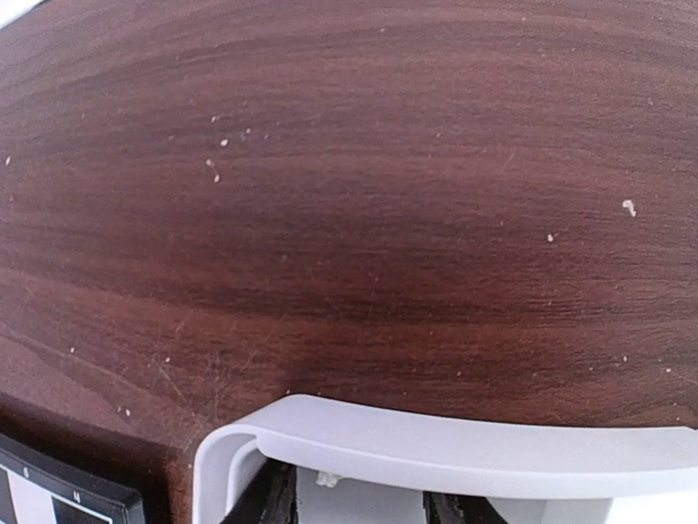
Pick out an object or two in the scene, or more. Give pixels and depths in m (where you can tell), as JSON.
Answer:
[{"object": "tray", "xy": [440, 448], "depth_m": 0.072}, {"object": "board", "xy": [52, 506]}]

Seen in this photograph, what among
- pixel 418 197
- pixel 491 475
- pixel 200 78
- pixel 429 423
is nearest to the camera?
pixel 491 475

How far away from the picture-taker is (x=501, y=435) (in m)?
0.082

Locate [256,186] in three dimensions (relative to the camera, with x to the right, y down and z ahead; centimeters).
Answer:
(-3.0, -2.4, 11.9)

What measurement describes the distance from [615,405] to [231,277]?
12.5 centimetres

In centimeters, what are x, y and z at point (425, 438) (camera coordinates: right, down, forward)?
(1.7, 3.9, 7.7)

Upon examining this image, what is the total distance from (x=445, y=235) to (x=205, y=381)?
0.279 ft

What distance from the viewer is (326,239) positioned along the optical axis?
0.113m

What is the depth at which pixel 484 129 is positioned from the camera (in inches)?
4.40

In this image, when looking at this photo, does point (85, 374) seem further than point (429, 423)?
Yes

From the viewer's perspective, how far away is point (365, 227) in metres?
0.112

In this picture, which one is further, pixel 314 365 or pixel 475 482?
pixel 314 365

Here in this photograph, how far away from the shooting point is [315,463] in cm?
6.6

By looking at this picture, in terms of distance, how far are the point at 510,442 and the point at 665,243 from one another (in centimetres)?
8.4

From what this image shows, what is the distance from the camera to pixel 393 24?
12.3 cm

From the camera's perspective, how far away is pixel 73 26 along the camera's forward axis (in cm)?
15.8

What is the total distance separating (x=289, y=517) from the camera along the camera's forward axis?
83 mm

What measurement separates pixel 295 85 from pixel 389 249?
67 millimetres
